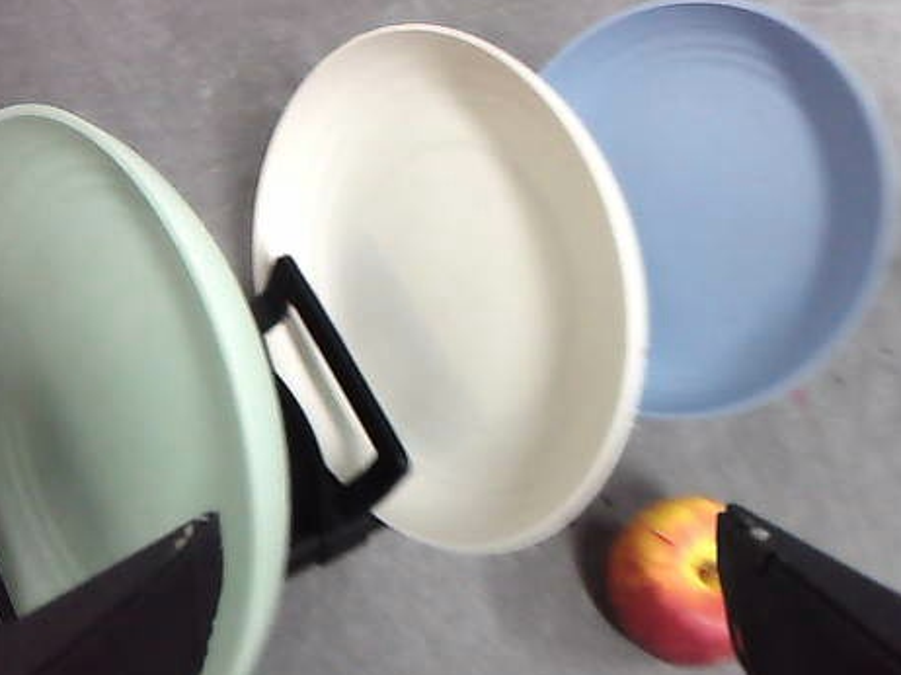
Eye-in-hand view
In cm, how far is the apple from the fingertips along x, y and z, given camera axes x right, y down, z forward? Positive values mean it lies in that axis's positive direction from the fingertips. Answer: (8.5, 7.8, 25.4)
